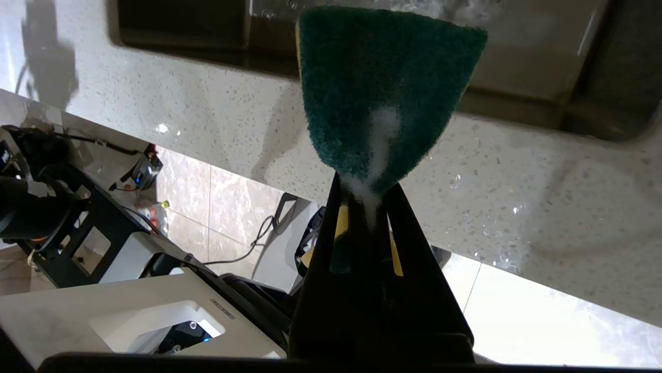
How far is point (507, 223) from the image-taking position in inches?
9.43

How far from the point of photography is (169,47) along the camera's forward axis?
42.0 centimetres

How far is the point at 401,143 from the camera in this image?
95mm

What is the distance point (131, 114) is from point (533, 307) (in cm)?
115.8

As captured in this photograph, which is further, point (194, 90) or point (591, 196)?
point (194, 90)

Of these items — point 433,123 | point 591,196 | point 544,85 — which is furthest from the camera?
point 544,85

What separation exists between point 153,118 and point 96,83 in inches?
4.26

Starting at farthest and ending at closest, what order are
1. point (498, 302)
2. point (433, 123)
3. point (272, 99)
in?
point (498, 302) > point (272, 99) > point (433, 123)

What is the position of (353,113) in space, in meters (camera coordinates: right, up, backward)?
(0.006, 0.020, -0.094)

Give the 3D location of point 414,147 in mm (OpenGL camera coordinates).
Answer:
(23, 11, -96)

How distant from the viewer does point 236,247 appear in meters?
1.567

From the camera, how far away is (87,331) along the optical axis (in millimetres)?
259

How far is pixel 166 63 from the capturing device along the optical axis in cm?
34.2

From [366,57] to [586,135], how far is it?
0.648ft

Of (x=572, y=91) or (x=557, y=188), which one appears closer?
(x=557, y=188)

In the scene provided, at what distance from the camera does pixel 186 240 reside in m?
1.711

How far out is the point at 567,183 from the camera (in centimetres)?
21.7

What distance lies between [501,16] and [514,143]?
0.742 feet

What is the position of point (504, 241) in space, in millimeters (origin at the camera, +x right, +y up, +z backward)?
(126, -41, -244)

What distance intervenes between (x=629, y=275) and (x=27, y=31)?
0.706 metres

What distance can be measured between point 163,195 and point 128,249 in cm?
140.3

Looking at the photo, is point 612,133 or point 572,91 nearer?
point 612,133

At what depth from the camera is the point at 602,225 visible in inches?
8.51
